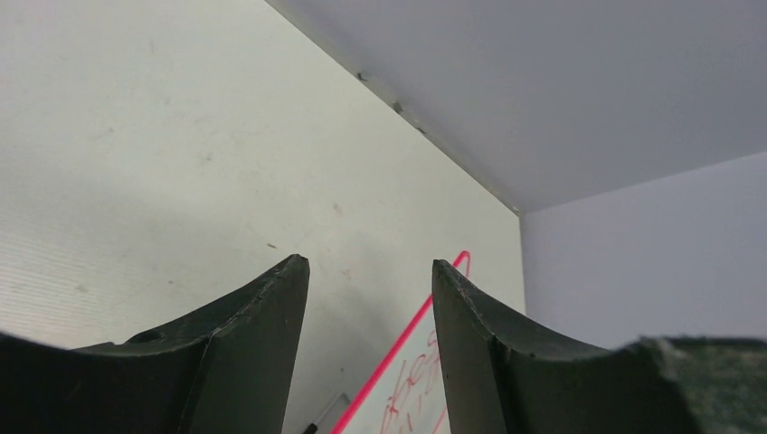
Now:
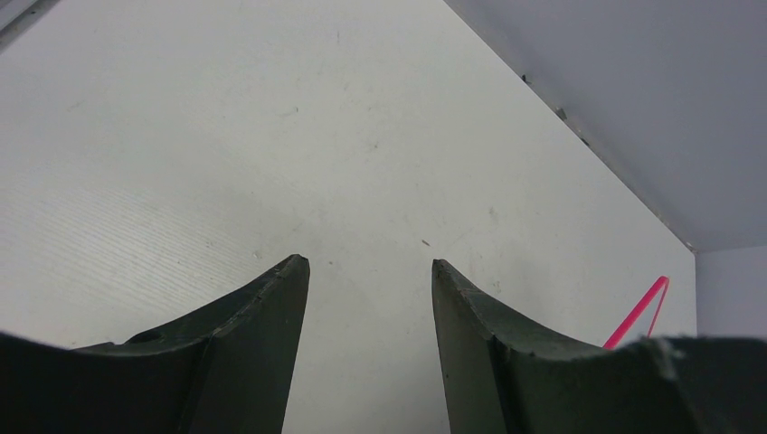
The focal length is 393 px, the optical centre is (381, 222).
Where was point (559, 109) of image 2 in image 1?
[394, 103]
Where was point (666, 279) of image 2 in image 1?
[466, 253]
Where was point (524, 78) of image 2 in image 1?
[358, 76]
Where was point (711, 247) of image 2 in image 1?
[530, 209]
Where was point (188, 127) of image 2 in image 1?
out of view
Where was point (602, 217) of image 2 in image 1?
[440, 197]
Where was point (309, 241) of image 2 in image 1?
[143, 265]
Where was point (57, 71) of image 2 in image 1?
out of view
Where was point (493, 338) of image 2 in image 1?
on the gripper
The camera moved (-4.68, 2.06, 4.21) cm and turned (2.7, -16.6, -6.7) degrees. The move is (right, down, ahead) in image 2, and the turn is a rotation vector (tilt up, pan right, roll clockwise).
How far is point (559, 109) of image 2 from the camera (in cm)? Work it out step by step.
In image 1: (394, 103)
Lens distortion: small
Corrected for the turn = (394, 103) rotated by (-2.7, 16.6, 6.7) degrees = (525, 126)
Shift in x = 525 - 559 = -34 px
Pixels from centre = 525 - 381 = 144 px
Depth = (focal length · move right - pixels from centre · move ahead) / shift = (393 · (-4.68) - 144 · 4.21) / (-34) = (-1839.24 - 606.24) / (-34) = -2445.48 / (-34) = 71.9 cm
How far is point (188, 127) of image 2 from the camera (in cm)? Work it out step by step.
In image 1: out of view, so can't triangulate
Depth ≈ 33.5 cm
